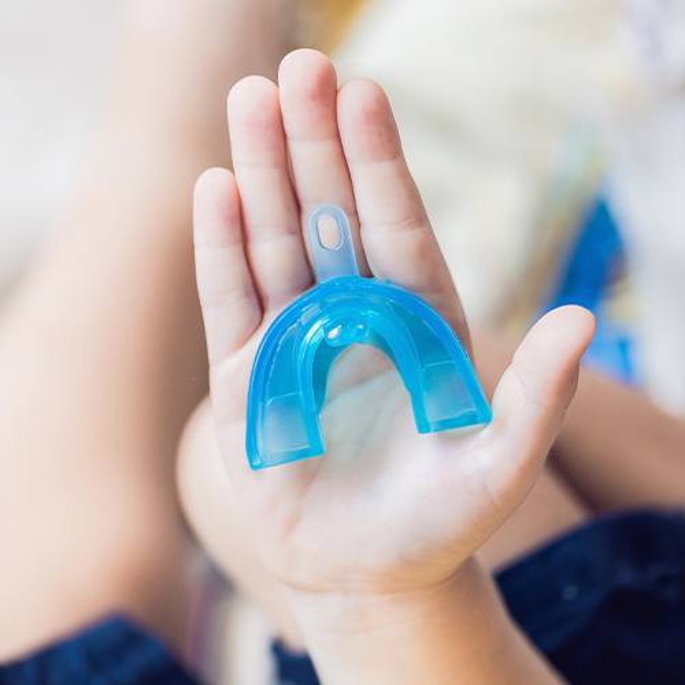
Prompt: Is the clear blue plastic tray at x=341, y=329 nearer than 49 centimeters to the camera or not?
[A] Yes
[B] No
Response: A

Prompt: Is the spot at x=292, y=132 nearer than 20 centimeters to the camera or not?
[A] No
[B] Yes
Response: A

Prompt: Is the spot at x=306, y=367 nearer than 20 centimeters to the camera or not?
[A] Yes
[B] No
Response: B

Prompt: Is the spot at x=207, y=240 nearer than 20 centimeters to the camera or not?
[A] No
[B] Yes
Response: A

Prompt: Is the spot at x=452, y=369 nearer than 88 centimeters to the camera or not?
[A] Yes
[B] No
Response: A

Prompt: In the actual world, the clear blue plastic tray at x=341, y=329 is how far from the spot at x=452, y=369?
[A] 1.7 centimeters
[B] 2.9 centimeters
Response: B

